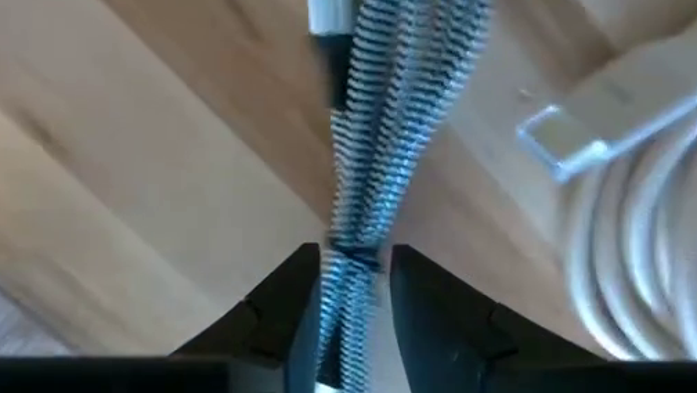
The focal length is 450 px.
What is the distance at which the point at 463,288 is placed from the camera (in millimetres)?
81

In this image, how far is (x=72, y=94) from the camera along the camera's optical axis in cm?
11.9

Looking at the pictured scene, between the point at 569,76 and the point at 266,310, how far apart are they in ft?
0.33

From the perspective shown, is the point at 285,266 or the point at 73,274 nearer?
the point at 285,266

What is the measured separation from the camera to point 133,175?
0.412 ft

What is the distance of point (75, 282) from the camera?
13.5cm

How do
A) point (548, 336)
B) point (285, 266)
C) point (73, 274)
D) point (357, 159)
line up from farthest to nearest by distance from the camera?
point (73, 274), point (357, 159), point (285, 266), point (548, 336)

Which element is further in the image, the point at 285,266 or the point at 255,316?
the point at 285,266

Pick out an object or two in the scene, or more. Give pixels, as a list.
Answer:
- grey braided USB cable (389, 121)

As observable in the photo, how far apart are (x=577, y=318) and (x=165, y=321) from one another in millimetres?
129

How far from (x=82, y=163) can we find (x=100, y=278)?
37 millimetres

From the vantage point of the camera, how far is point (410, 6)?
10.5cm

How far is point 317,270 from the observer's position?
90 mm

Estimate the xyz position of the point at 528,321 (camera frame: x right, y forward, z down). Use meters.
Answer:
(0.027, 0.069, 0.019)

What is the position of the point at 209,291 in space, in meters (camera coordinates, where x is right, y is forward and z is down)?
(-0.043, 0.137, 0.029)

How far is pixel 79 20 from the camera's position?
11.3 cm

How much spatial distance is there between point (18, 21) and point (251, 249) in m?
0.09

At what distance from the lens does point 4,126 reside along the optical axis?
12.0 centimetres
